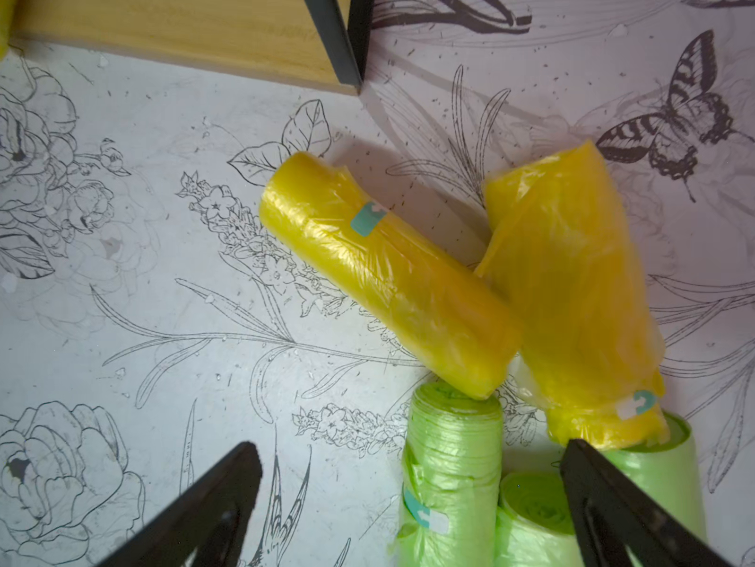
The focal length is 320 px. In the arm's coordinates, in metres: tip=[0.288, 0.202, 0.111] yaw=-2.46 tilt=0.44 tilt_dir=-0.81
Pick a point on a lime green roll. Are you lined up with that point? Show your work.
Lime green roll: pixel (454, 434)
Where the gripper would land: (418, 362)
Gap right in the picture ≈ 0.019 m
Gap up in the picture ≈ -0.022 m
Picture right, in the arm's axes = (cos(yaw), sin(yaw)) = (cos(-2.46), sin(-2.46)) = (-0.777, -0.630)
Picture up, in the arm's axes = (-sin(yaw), cos(yaw)) = (0.630, -0.777)
Move = gap right * picture right + gap up * picture up = 0.019 * (-0.777, -0.630) + (-0.022) * (0.630, -0.777) = (-0.029, 0.005) m
Goal = tip + move = (0.288, 0.202) + (-0.029, 0.005) = (0.259, 0.207) m
Distance to move = sqrt((-0.029)^2 + 0.005^2) = 0.029 m
Lined up (within 0.02 m)? 0.029 >= 0.02, so no
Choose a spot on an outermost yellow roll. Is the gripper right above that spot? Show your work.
Outermost yellow roll: pixel (451, 322)
Where the gripper would land: (418, 362)
Gap right in the picture ≈ 0.016 m
Gap up in the picture ≈ 0.031 m
Picture right, in the arm's axes = (cos(yaw), sin(yaw)) = (cos(-2.46), sin(-2.46)) = (-0.777, -0.630)
Picture up, in the arm's axes = (-sin(yaw), cos(yaw)) = (0.630, -0.777)
Move = gap right * picture right + gap up * picture up = 0.016 * (-0.777, -0.630) + 0.031 * (0.630, -0.777) = (0.007, -0.034) m
Goal = tip + move = (0.288, 0.202) + (0.007, -0.034) = (0.295, 0.168) m
Distance to move = sqrt(0.007^2 + (-0.034)^2) = 0.035 m
Lined up (within 0.02 m)? 0.035 >= 0.02, so no
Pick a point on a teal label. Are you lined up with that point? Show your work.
Teal label: pixel (366, 219)
Where the gripper would land: (418, 362)
Gap right in the picture ≈ -0.024 m
Gap up in the picture ≈ 0.075 m
Picture right, in the arm's axes = (cos(yaw), sin(yaw)) = (cos(-2.46), sin(-2.46)) = (-0.777, -0.630)
Picture up, in the arm's axes = (-sin(yaw), cos(yaw)) = (0.630, -0.777)
Move = gap right * picture right + gap up * picture up = -0.024 * (-0.777, -0.630) + 0.075 * (0.630, -0.777) = (0.066, -0.043) m
Goal = tip + move = (0.288, 0.202) + (0.066, -0.043) = (0.354, 0.159) m
Distance to move = sqrt(0.066^2 + (-0.043)^2) = 0.079 m
Lined up (within 0.02 m)? 0.079 >= 0.02, so no
